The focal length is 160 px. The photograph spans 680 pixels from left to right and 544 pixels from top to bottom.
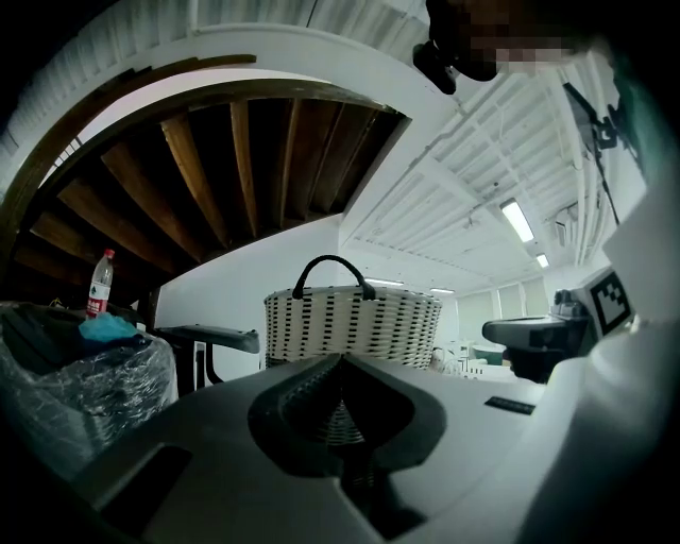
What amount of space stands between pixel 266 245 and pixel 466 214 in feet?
8.018

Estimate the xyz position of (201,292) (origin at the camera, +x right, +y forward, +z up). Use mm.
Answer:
(-1260, 1202, -179)

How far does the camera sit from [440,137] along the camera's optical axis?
0.824 meters

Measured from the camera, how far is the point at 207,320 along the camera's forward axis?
1.167 meters

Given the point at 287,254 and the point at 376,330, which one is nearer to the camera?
the point at 376,330

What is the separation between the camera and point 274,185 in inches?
41.38

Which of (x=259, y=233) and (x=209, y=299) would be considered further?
(x=259, y=233)

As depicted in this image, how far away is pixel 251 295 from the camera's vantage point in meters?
1.387

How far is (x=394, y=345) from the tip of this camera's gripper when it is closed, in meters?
0.179

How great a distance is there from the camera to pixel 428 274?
4.277m

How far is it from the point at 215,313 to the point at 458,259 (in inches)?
178.86

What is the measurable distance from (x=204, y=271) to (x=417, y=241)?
3.139 meters

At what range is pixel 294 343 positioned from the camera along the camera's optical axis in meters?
0.267

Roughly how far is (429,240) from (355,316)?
9.556ft

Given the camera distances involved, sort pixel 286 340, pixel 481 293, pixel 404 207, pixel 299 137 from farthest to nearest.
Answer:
pixel 481 293, pixel 404 207, pixel 299 137, pixel 286 340

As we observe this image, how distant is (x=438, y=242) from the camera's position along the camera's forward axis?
2.731m

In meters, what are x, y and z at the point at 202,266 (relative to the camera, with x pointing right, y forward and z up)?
(-1.289, 1.249, 0.067)

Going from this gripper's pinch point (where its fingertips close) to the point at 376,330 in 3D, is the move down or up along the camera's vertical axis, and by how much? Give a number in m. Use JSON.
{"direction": "down", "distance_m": 0.039}

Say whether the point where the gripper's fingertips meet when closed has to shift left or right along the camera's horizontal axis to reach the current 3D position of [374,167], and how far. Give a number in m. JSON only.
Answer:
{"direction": "right", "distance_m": 0.306}

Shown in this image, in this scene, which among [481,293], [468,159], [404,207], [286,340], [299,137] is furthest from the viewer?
[481,293]

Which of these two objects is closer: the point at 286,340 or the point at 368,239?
the point at 286,340

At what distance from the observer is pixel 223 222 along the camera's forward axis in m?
1.142

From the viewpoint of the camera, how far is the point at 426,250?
9.995ft

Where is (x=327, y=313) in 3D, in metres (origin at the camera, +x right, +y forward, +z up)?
(-0.018, 0.258, -0.067)

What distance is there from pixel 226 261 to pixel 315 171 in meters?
1.146

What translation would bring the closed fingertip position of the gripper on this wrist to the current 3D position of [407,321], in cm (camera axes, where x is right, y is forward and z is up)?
(11.2, 15.3, -3.1)

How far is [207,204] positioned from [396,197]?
190.5cm
